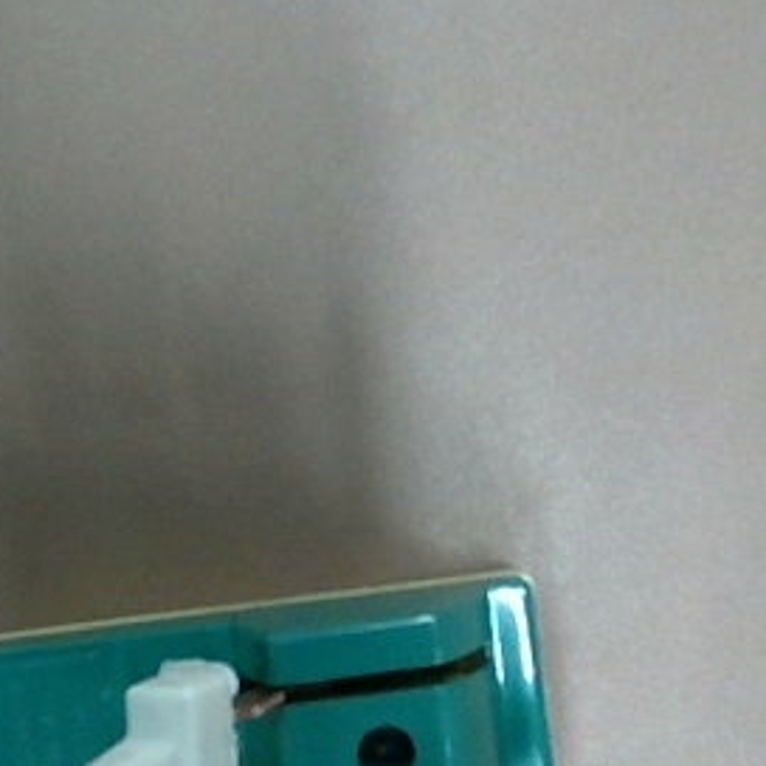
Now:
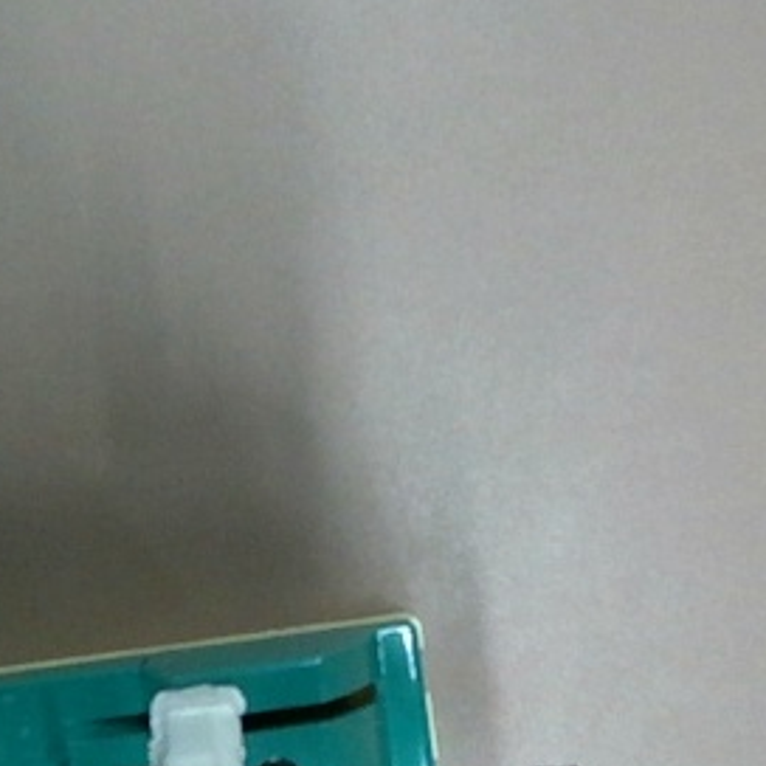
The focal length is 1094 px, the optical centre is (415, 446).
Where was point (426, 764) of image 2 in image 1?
[540, 735]
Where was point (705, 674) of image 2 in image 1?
out of view
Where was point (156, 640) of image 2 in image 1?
[242, 597]
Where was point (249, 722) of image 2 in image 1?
[353, 685]
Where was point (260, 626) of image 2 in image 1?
[354, 583]
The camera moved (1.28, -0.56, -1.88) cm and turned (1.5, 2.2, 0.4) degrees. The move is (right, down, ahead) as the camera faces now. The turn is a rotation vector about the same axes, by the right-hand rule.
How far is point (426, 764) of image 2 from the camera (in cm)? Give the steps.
In image 1: (540, 735)
Lens distortion: small
Without the rotation = (540, 735) rotated by (-1.5, -2.2, -0.4) degrees = (500, 764)
Shift in x = 500 - 426 = 74 px
Pixels from centre = 500 - 415 = 85 px
Depth = (focal length · move right - pixels from centre · move ahead) / shift = (1094 · 1.28 - 85 · (-1.88)) / 74 = (1400.32 - (-159.8)) / 74 = 1560.12 / 74 = 21.1 cm
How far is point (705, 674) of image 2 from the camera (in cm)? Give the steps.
In image 1: out of view, so can't triangulate
Estimated depth ≈ 23.9 cm
